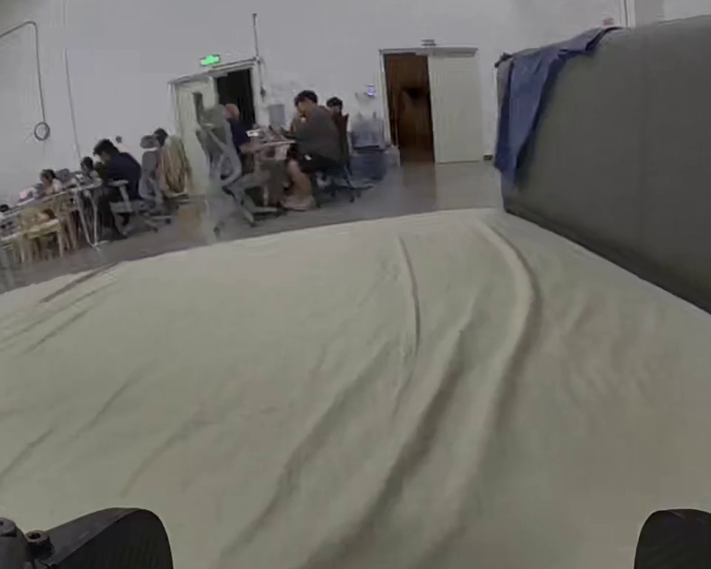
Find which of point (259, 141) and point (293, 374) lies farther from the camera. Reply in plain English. Point (259, 141) lies farther out.
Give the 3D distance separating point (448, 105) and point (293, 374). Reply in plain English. ~7.25 metres
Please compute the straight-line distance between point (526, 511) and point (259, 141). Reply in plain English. Close to 4.35 metres.
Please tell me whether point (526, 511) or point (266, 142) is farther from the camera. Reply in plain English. The more distant is point (266, 142).
